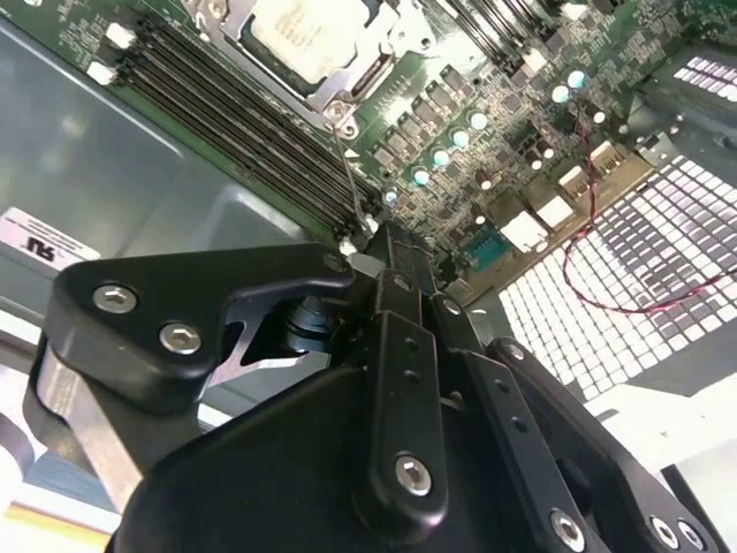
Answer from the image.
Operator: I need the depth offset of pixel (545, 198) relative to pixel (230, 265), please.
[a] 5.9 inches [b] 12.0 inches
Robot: [a]
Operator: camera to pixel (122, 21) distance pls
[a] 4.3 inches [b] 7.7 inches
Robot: [b]
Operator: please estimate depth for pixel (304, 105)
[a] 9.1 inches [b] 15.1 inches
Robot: [a]
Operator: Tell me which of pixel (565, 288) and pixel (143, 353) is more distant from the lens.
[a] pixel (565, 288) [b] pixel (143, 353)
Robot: [a]
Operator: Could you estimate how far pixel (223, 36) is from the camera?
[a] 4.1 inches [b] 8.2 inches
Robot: [b]
